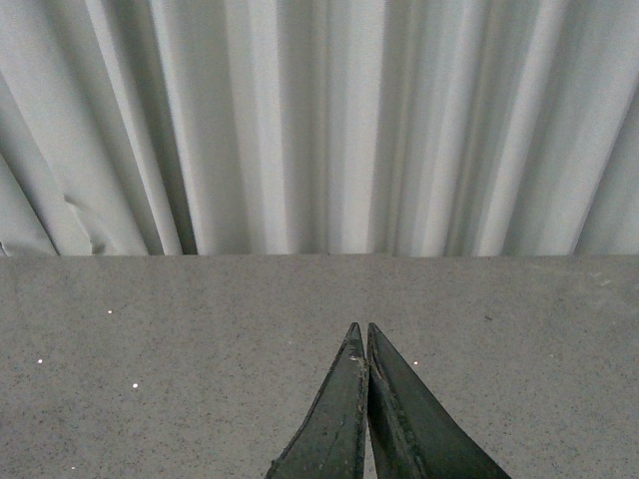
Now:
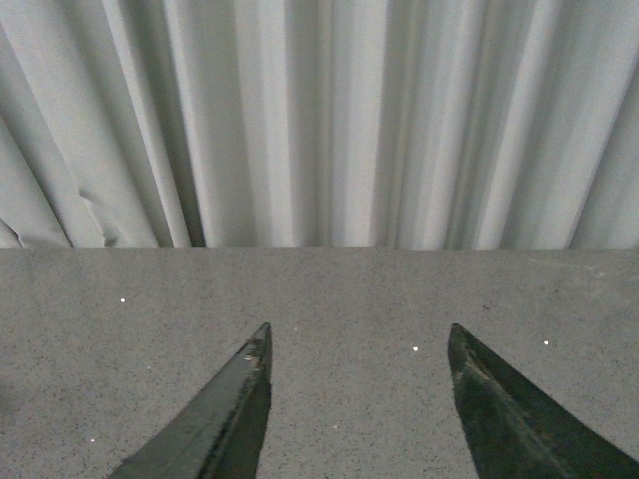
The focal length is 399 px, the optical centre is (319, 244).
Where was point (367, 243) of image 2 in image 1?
[365, 249]
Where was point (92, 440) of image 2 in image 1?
[73, 468]
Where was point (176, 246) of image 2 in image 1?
[166, 254]
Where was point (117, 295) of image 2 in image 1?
[104, 307]
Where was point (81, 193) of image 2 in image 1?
[66, 198]
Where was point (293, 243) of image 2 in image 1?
[287, 250]
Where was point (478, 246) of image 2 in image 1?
[480, 252]
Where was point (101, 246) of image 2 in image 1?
[88, 254]
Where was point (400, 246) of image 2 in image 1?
[399, 252]
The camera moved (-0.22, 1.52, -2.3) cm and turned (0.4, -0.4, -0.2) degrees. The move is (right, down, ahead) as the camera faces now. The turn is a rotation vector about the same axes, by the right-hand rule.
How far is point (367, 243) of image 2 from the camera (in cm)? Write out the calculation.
Same point in image 1: (365, 249)
Lens distortion: small
Corrected for the turn = (365, 249) rotated by (-0.4, 0.4, 0.2) degrees = (368, 252)
Shift in y = 252 - 243 = 9 px, too small to triangulate
Depth by eye: about 69.9 cm
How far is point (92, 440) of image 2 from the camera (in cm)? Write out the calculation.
Same point in image 1: (73, 468)
Lens distortion: small
Corrected for the turn = (73, 468) rotated by (-0.4, 0.4, 0.2) degrees = (75, 470)
Shift in y = 470 - 440 = 30 px
Pixels from centre = 470 - 244 = 226 px
Depth = (focal length * move down - pixels from centre * move ahead) / shift = (399 * 1.52 - 226 * (-2.3)) / 30 = (606.48 - (-519.8)) / 30 = 1126.28 / 30 = 37.5 cm
